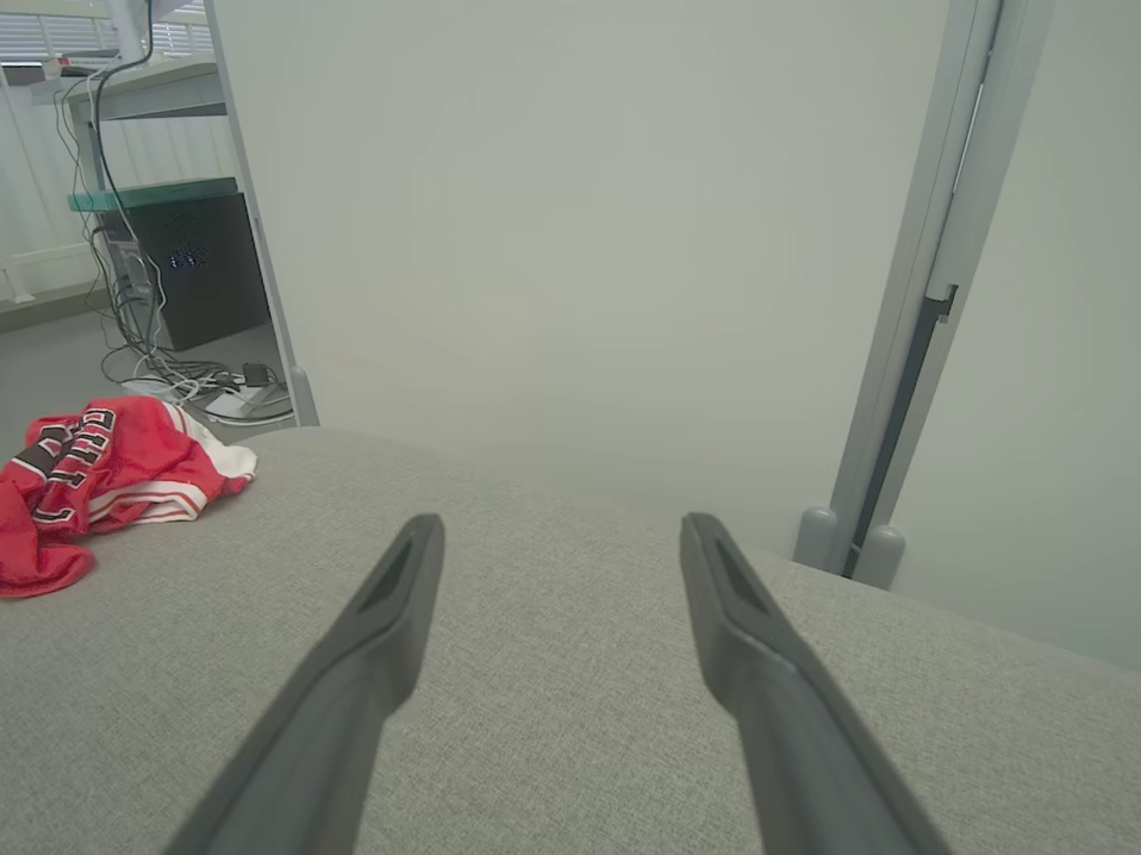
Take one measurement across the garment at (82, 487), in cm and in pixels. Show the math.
Physical span: about 10.0 cm
Edge pixels: (45, 416), (106, 532)
Span in pixels = sqrt((106 - 45)^2 + (532 - 416)^2) = 131 px
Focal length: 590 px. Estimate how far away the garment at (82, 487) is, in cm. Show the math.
Distance from the camera = focal length * physical span / span in pixels = 590 * 10.0 / 131 = 45.0 cm
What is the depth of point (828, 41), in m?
0.50
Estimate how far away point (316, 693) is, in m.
0.07
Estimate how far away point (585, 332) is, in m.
0.76
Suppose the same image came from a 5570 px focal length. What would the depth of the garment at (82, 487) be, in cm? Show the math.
Distance from the camera = focal length * physical span / span in pixels = 5570 * 10.0 / 131 = 425.2 cm
